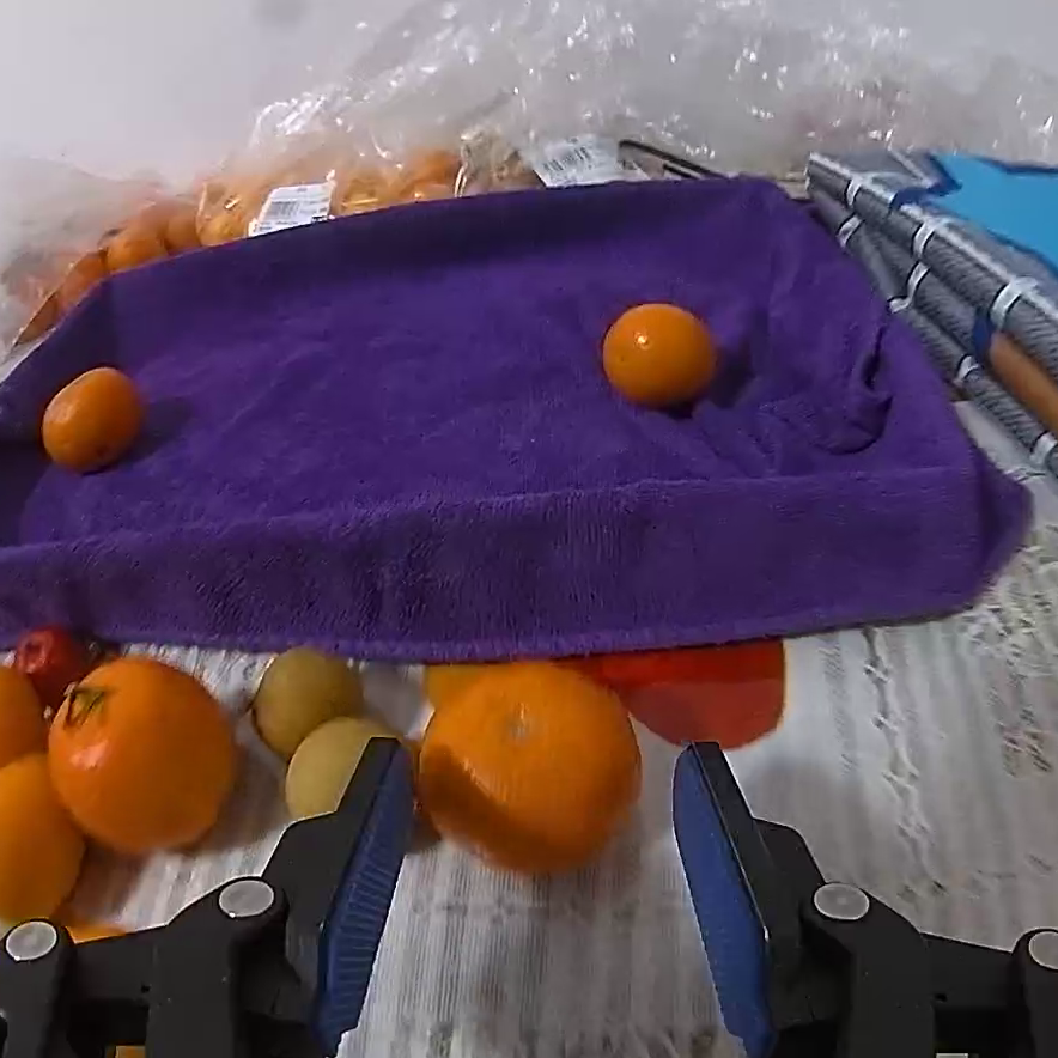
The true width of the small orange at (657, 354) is 0.034 meters.
